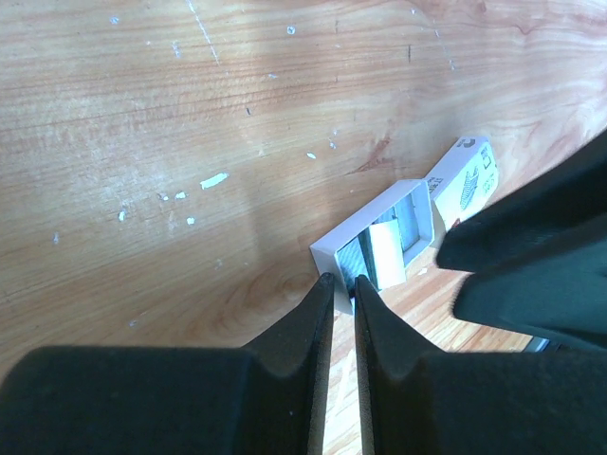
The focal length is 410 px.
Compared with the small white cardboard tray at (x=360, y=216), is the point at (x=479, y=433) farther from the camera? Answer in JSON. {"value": false}
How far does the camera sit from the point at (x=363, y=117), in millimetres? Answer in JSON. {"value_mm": 159}
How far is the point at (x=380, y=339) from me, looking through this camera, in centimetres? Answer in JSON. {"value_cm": 8.5}
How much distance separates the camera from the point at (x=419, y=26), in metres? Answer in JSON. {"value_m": 0.174}
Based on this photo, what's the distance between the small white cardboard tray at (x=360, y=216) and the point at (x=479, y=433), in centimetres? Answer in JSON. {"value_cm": 13.1}
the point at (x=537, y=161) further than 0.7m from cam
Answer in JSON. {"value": false}
